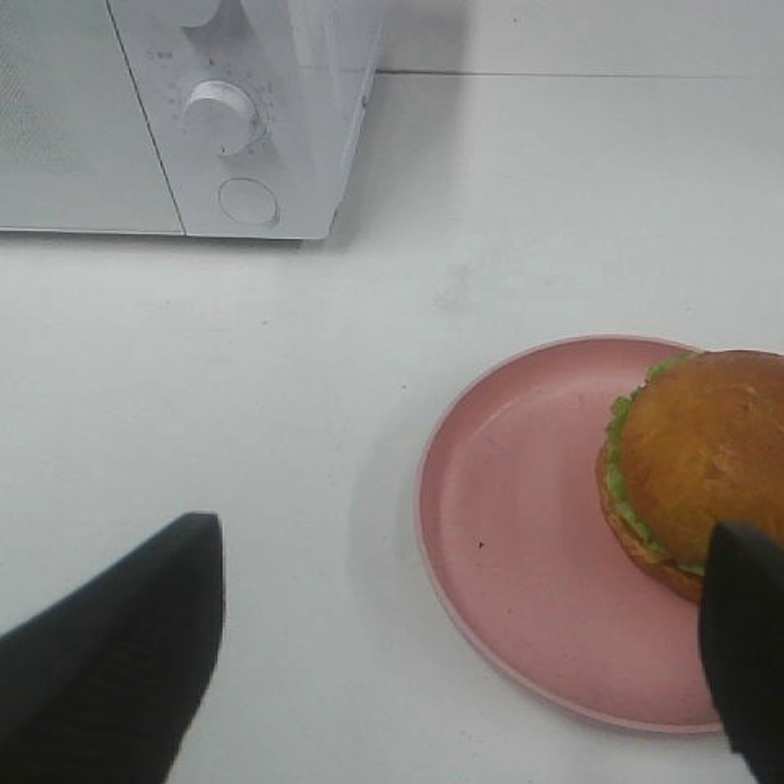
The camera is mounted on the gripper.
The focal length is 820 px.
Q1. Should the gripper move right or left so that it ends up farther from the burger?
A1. left

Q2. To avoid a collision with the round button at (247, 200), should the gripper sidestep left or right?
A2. right

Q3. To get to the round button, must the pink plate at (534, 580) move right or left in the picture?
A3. left

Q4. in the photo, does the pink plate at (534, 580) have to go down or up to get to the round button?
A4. up

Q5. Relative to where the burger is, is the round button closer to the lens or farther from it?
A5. farther

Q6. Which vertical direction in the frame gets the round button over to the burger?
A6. down

